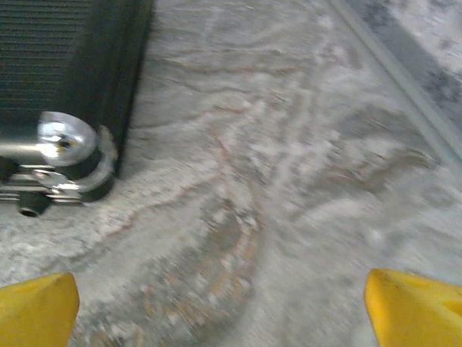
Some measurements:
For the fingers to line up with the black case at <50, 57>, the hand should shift 7 centimetres left.
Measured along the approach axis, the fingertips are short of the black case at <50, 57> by 7 centimetres.
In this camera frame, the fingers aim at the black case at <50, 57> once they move up.
